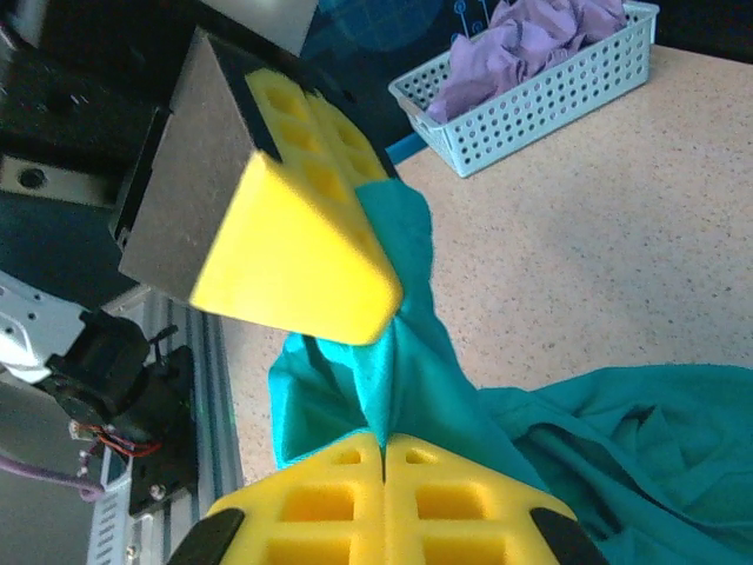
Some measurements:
the cloth at x=641, y=447 distance from fingertips: 259 mm
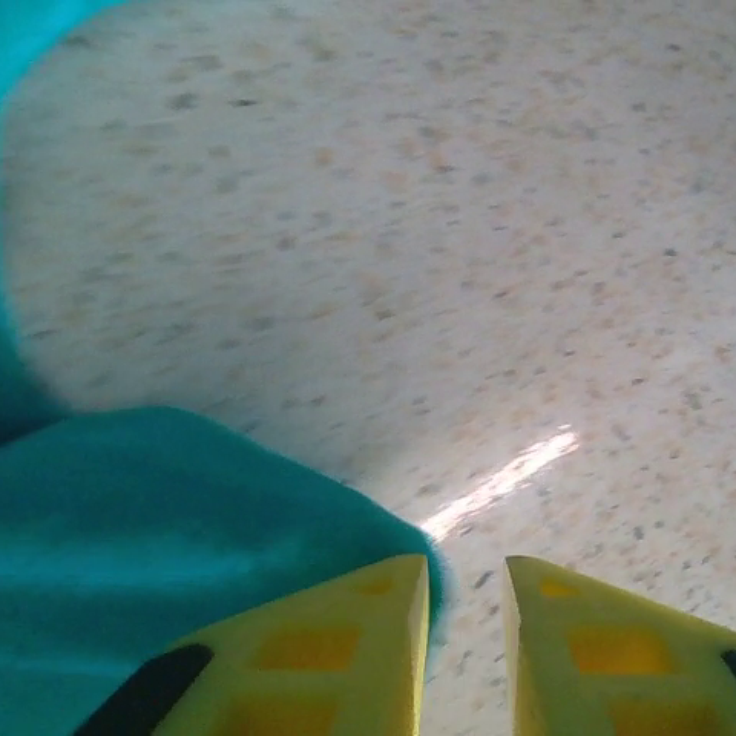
the teal cloth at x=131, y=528 distance from fingertips: 67 mm
